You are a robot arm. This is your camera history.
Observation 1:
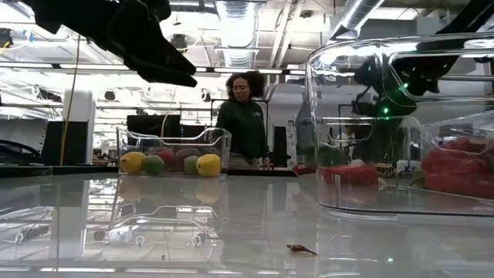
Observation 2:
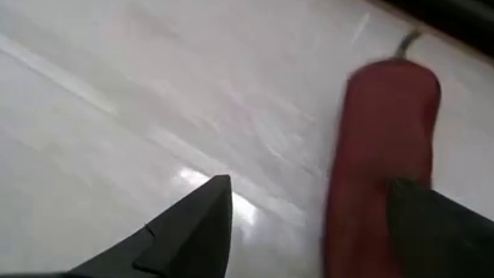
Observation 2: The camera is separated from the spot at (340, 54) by 17.9 cm.
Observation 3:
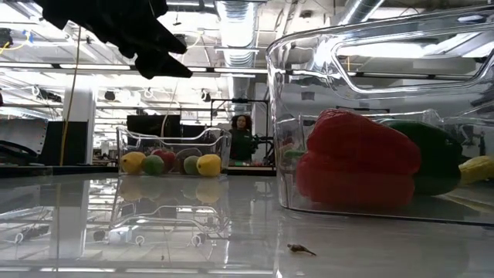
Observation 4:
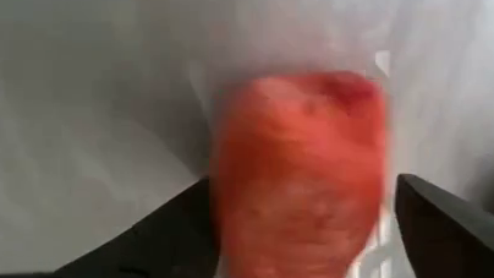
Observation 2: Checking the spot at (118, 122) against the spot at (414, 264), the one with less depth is the spot at (414, 264).
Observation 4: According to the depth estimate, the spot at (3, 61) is 8.1 cm from the camera.
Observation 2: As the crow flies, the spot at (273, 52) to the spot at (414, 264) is 11.9 cm.
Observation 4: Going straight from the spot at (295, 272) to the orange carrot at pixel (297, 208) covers 1.7 cm.
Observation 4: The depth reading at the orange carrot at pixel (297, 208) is 8.3 cm.
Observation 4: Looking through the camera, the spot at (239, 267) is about 9.2 cm away.
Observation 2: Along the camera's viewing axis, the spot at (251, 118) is 17.2 cm out.
